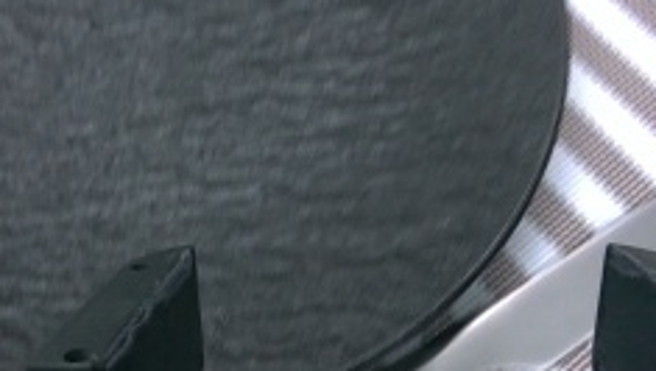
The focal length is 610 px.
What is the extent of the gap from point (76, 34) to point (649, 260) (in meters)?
0.178

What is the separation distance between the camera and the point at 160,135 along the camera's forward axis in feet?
0.596

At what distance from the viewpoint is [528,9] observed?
6.74 inches

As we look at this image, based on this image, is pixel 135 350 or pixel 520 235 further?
pixel 520 235

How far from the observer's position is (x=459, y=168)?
0.161 meters

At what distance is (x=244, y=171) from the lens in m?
0.174

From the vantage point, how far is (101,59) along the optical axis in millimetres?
194

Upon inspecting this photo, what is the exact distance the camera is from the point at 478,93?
6.59 inches

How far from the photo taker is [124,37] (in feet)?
0.642

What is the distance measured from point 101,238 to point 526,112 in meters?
0.121

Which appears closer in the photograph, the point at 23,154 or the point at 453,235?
the point at 453,235

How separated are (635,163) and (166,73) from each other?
0.143 metres

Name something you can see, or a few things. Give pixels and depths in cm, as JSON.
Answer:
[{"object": "plate", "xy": [194, 115], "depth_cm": 18.3}, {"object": "knife", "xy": [487, 336], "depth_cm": 16.3}]

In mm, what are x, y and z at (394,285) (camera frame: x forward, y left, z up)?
(150, -17, -25)

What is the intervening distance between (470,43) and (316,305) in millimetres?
85

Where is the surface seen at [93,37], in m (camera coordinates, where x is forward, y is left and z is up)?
(0.197, 0.073, 0.046)

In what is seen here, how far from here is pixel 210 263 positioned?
0.542 ft

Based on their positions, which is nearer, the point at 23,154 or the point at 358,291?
the point at 358,291
